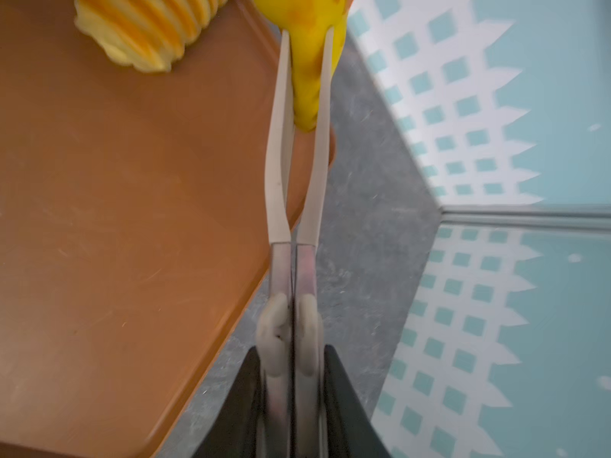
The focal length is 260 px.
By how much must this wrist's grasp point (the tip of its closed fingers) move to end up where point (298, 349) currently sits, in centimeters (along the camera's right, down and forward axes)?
(0.4, -1.5, -2.1)

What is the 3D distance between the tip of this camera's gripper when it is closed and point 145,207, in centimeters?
18.0

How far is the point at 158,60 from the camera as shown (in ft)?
0.591

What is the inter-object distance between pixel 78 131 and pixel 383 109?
0.392 metres

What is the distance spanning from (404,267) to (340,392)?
1.471 feet

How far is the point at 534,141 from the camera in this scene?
402 mm

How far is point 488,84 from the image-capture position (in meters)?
0.369

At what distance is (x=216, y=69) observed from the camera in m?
0.234

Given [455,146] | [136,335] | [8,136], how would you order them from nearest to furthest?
[8,136]
[136,335]
[455,146]

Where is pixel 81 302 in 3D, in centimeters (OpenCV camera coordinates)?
(-16.7, 5.1, 18.4)

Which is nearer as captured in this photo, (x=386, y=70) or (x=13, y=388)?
(x=13, y=388)

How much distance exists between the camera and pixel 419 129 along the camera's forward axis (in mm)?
479

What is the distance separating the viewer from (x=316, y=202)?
9.4 centimetres

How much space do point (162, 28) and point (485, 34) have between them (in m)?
0.373

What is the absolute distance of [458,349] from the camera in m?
0.470

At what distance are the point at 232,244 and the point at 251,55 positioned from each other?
183mm

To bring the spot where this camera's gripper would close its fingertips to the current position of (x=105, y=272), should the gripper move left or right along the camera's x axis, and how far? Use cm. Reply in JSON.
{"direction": "left", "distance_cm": 14.9}

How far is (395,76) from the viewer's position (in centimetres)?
42.0

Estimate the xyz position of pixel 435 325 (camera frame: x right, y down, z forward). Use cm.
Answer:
(24.8, 17.4, 51.4)

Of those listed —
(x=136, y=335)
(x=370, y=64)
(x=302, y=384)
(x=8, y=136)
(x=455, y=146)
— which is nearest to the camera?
(x=302, y=384)

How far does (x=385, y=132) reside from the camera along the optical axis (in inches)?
16.63

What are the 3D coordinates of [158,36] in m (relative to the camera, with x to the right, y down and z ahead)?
(-0.106, -0.129, 0.174)

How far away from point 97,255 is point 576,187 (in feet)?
2.113

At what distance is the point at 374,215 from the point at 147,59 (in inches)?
13.43

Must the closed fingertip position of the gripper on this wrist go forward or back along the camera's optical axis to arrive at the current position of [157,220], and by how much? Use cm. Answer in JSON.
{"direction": "forward", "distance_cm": 11.6}

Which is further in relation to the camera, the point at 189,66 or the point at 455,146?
the point at 455,146

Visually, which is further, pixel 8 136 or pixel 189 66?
pixel 189 66
